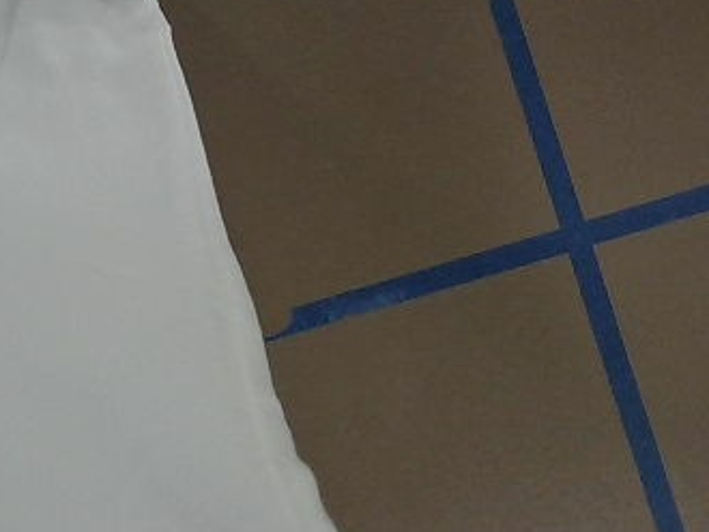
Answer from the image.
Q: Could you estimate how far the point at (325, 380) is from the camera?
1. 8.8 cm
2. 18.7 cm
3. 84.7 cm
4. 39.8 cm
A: 4.
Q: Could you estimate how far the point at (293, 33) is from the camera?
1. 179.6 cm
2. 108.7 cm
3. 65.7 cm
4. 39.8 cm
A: 4.
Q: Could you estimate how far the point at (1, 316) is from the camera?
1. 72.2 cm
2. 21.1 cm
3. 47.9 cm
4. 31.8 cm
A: 4.
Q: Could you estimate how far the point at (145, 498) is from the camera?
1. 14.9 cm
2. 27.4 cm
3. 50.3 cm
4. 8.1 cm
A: 2.
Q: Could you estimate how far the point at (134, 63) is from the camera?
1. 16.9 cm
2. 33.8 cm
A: 2.
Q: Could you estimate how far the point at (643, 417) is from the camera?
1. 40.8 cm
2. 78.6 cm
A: 1.
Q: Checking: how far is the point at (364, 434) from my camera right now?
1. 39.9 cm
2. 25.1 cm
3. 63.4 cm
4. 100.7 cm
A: 1.
